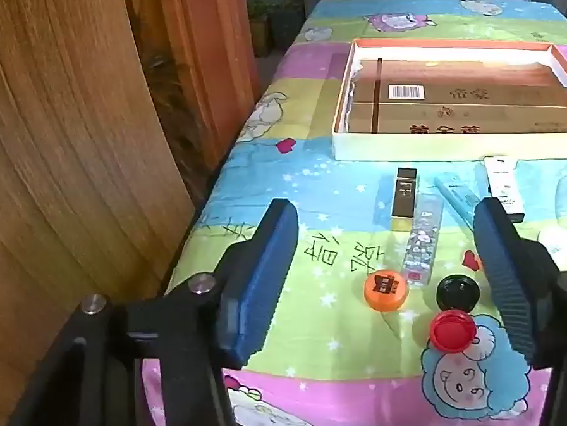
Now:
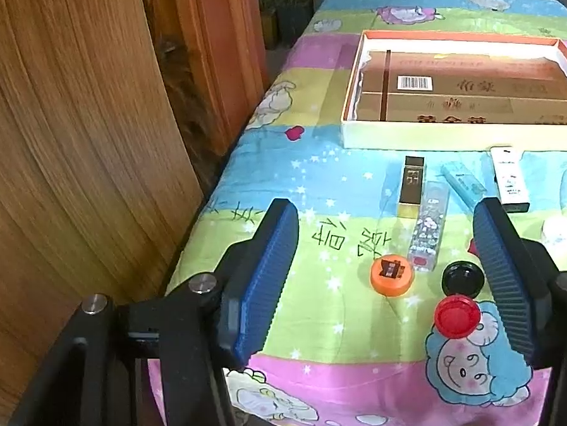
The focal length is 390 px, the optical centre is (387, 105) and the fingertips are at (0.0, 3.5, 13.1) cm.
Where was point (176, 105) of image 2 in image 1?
[165, 118]
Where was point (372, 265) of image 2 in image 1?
[365, 281]
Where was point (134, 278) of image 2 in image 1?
[127, 292]
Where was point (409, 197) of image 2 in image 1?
[402, 210]
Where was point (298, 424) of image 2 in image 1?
out of view
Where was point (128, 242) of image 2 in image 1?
[119, 257]
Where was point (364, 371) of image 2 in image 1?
[361, 388]
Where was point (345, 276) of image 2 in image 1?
[339, 291]
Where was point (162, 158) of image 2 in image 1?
[152, 171]
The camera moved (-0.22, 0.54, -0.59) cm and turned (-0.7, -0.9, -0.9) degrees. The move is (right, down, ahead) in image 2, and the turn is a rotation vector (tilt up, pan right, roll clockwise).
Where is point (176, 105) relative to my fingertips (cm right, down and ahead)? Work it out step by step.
Same point in image 1: (165, 118)
Lens distortion: too large to triangulate
Depth by eye ≈ 31.1 cm
Right of the camera ≈ -18.8 cm
Down from the camera ≈ 0.0 cm
Offset = (right, down, depth) - fingertips = (-18.8, 0.0, 31.1) - (0.0, 3.5, 13.1) = (-18.8, -3.5, 18.0) cm
Would the fingertips close on that exact spot? no
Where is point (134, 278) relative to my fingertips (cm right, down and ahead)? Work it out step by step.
Same point in image 1: (127, 292)
Lens distortion: too large to triangulate
Depth by eye ≈ 23.0 cm
Right of the camera ≈ -19.3 cm
Down from the camera ≈ 13.2 cm
Offset = (right, down, depth) - fingertips = (-19.3, 13.2, 23.0) - (0.0, 3.5, 13.1) = (-19.3, 9.7, 9.9) cm
Would the fingertips close on that exact spot? no
